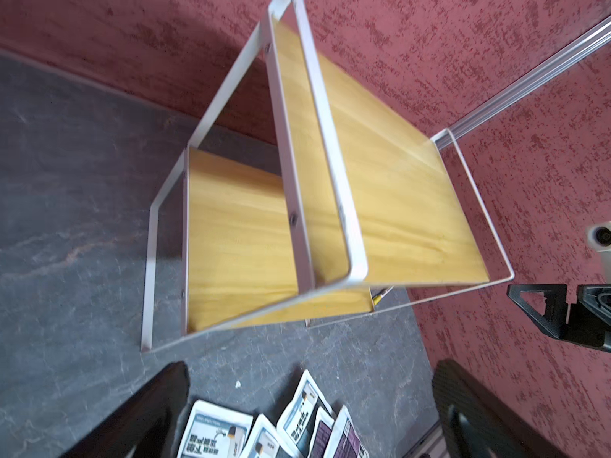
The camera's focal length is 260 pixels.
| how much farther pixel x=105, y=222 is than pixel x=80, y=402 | 3.1 inches |
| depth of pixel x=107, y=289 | 13.6 inches |
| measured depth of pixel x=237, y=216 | 12.5 inches |
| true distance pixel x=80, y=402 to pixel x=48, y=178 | 10.5 inches |
